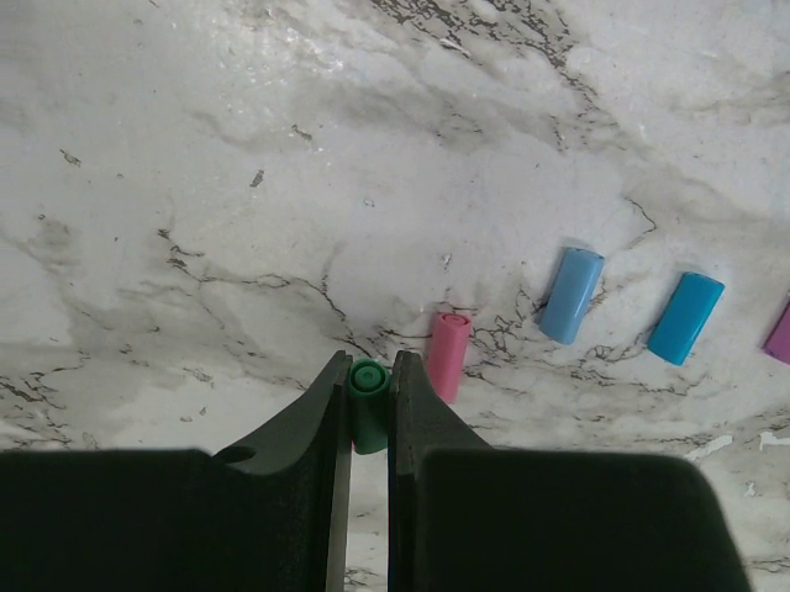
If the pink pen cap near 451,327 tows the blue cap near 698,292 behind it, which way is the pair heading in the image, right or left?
Left.
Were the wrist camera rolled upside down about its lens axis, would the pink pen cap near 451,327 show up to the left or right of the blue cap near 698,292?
Right.
